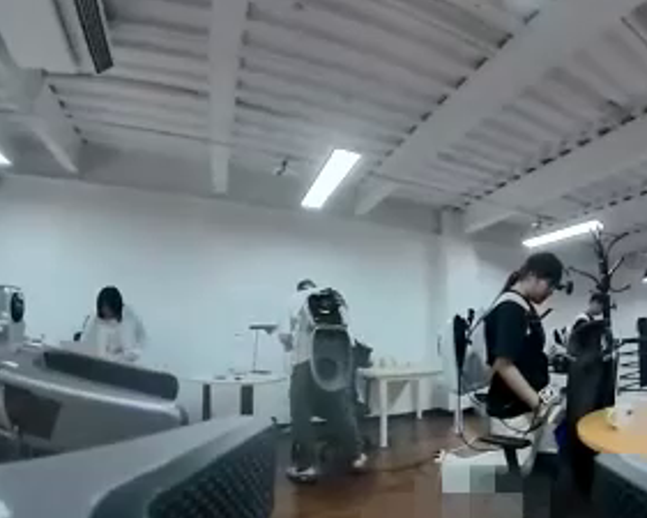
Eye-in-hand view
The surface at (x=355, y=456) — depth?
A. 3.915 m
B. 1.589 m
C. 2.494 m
C.
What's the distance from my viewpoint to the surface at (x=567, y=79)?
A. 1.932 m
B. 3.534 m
A.
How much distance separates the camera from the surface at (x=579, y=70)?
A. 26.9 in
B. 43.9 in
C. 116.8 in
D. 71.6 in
D.
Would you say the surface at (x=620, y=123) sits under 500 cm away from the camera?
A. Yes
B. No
A.
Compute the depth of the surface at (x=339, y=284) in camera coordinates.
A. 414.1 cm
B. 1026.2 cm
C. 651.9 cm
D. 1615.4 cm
A.
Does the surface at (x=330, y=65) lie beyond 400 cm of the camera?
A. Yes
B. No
B.
